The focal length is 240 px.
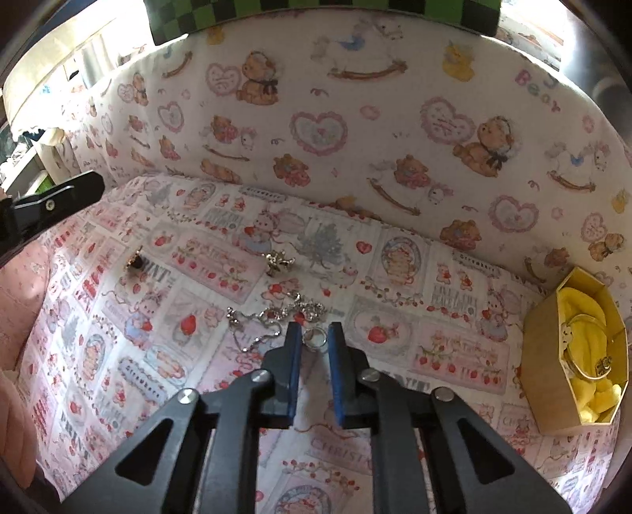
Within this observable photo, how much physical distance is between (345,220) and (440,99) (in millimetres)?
105

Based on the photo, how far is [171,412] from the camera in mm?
54

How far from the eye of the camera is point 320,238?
6.38 inches

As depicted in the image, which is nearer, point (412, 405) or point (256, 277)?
point (412, 405)

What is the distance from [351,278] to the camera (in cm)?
14.6

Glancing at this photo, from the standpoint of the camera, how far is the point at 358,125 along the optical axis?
0.115m

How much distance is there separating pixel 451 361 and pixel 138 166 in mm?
365

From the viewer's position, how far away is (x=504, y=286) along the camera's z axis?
0.137 metres

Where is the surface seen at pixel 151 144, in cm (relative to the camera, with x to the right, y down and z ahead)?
(-16.7, -12.6, 18.3)

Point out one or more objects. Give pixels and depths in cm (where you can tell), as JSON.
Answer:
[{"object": "octagonal box", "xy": [545, 336]}, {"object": "silver ring", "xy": [315, 339]}, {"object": "gold bangle", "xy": [581, 348]}, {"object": "strawberry-print cloth", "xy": [395, 285], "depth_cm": 14.3}, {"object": "silver chain", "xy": [273, 316]}, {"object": "small sparkly ornament", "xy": [279, 262], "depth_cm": 15.3}]

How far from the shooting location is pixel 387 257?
153 mm

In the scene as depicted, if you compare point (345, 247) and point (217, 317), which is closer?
point (217, 317)

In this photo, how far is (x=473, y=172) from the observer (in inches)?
4.12

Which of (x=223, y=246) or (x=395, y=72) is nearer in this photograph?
(x=395, y=72)

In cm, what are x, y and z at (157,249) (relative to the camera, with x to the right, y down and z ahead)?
(-12.2, -1.4, 15.9)

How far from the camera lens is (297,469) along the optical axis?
89 millimetres

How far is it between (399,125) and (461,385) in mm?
146

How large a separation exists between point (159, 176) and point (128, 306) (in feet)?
0.520
